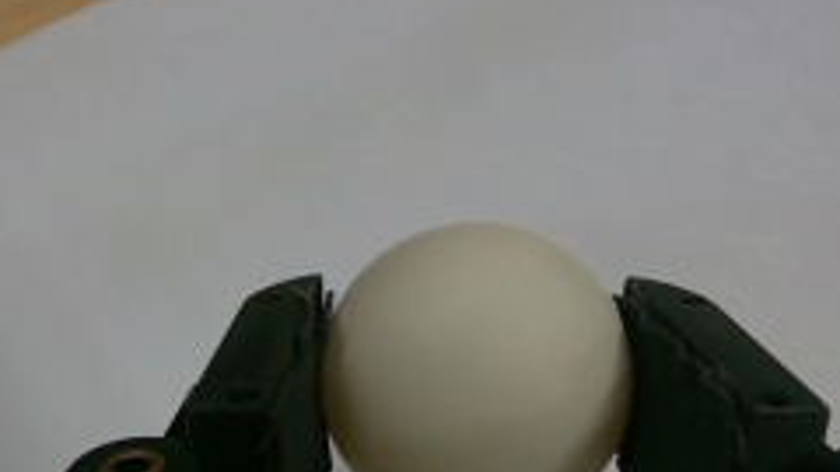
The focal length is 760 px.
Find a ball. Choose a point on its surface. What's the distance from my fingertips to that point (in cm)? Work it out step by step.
Where the fingertips would meet: pixel (467, 365), depth ≈ 11.4 cm
Ball: pixel (477, 347), depth ≈ 7.6 cm
Forward = object depth - fingertip depth = 7.6 - 11.4 = -3.8 cm
Right of the fingertips ≈ -0.2 cm
Down from the fingertips ≈ -0.4 cm
Distance = √(forward² + right² + down²) = √((-3.8)² + (-0.2)² + (-0.4)²) = 3.8 cm
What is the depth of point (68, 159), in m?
0.30
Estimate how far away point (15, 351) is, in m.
0.25
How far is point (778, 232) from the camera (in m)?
0.28
